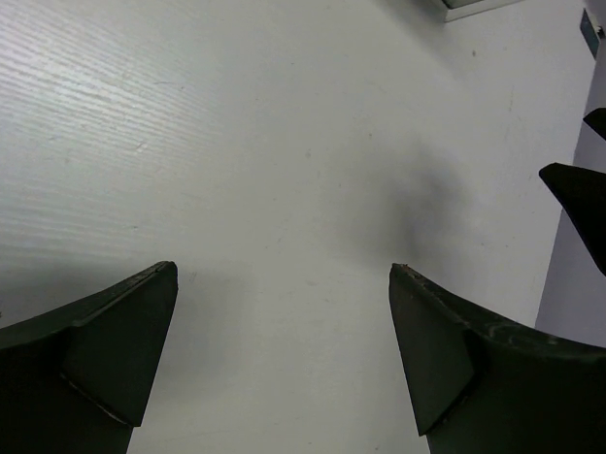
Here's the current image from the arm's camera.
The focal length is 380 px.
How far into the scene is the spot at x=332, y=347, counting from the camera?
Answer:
It's 335 millimetres away.
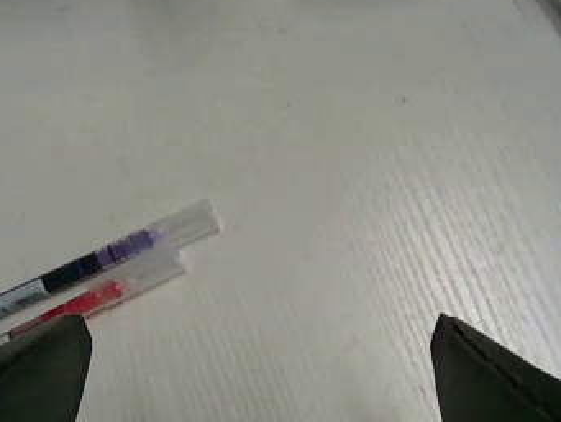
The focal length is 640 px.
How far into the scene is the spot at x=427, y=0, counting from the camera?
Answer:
It's 314 millimetres away.
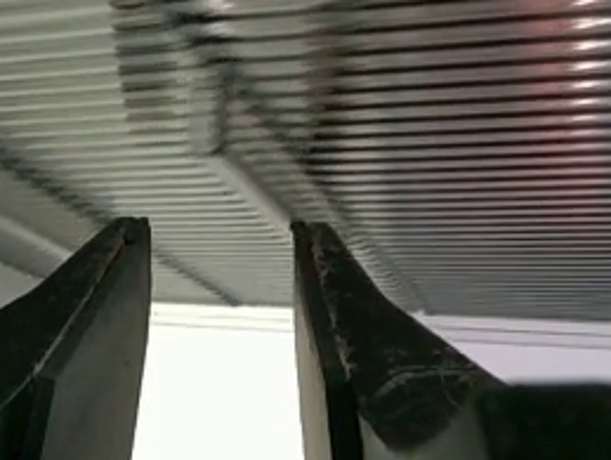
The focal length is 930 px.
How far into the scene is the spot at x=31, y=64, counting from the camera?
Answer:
It's 114 millimetres away.
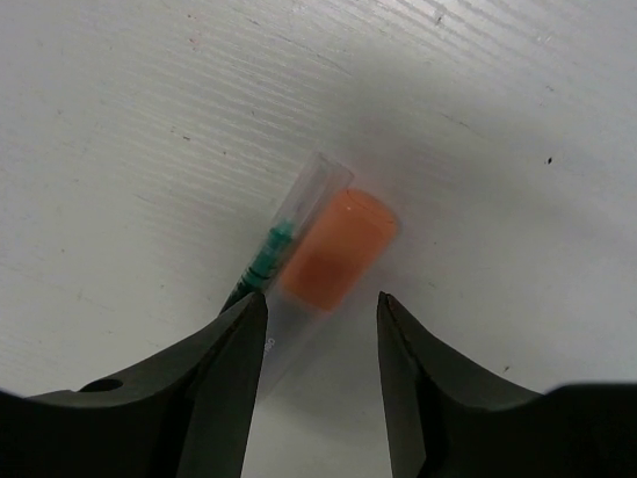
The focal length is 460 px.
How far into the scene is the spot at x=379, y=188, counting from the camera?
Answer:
It's 158 millimetres away.
